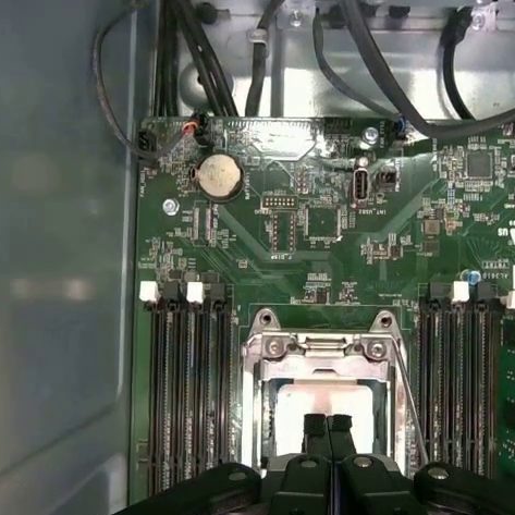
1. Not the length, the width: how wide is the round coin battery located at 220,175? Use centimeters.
2.2
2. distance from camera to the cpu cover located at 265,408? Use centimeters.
19.7
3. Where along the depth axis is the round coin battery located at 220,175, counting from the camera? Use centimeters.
20.0
